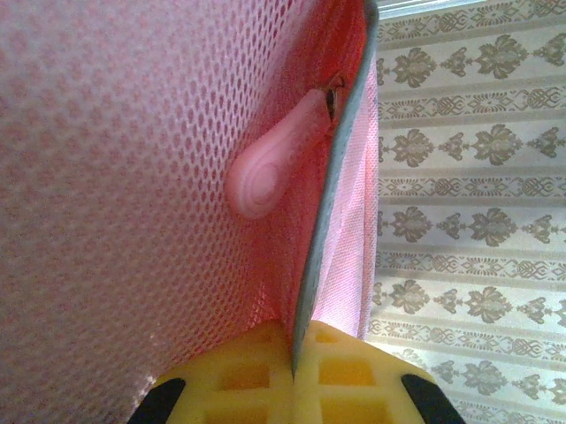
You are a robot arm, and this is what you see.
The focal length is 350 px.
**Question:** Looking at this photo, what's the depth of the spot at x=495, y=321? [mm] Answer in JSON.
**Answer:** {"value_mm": 611}

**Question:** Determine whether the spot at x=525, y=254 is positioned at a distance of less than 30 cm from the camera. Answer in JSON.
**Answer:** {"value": false}

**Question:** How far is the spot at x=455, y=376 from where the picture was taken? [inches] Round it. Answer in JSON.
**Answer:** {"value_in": 26}

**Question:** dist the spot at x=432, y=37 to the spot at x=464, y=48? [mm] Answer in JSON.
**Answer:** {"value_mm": 57}

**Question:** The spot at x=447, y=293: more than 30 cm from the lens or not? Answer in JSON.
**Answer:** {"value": true}

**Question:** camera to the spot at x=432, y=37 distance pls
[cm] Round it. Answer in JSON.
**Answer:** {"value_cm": 59}

